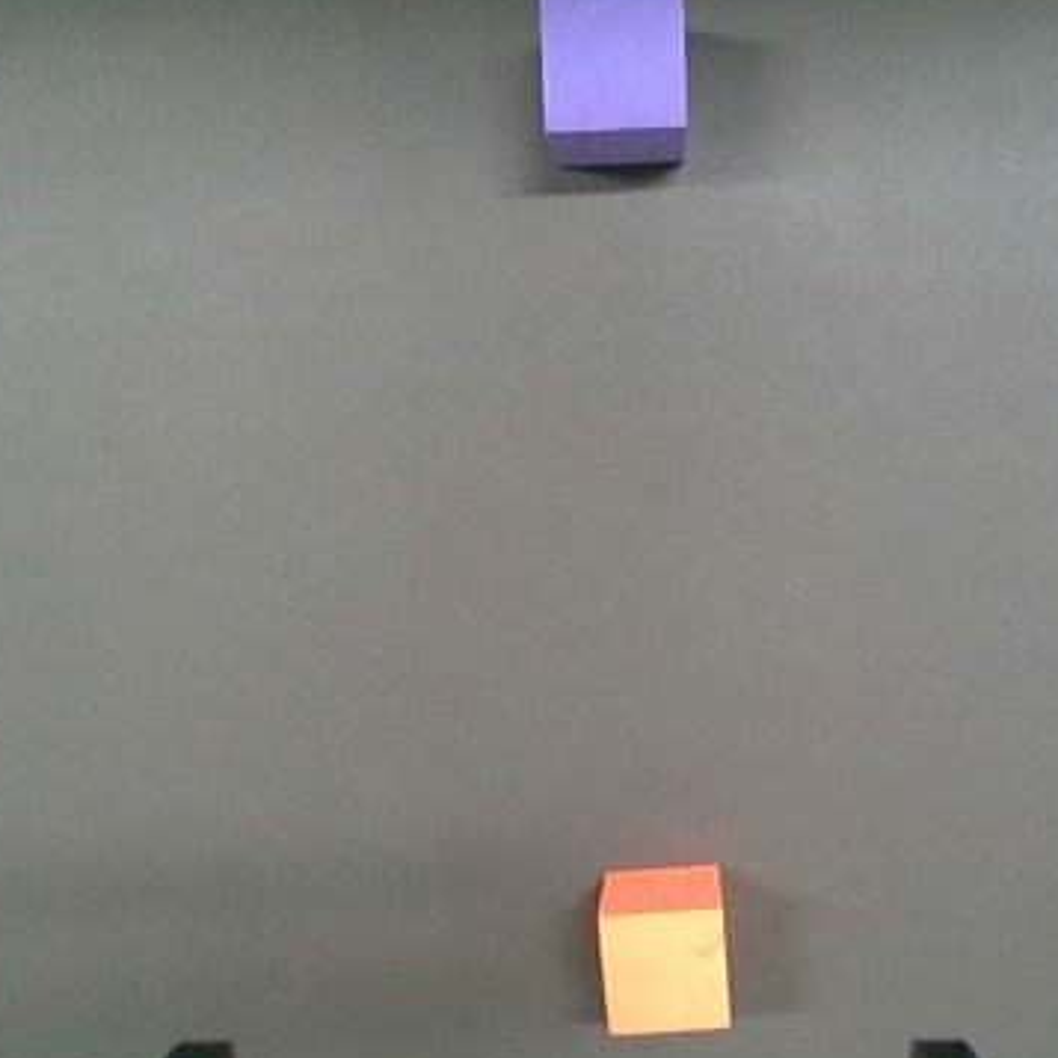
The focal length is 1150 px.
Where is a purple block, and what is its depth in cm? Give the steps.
Position in the image: (609, 34)
Opposite edges: (542, 74), (684, 69)
Apparent size = √((684 − 542)² + (74 − 69)²) = 142 px
Actual size ≈ 6.1 cm
Distance = focal length × actual size ÷ apparent size = 1150 × 6.1 ÷ 142 = 49.4 cm
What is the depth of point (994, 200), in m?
0.544
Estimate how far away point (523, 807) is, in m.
0.608
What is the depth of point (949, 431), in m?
0.564
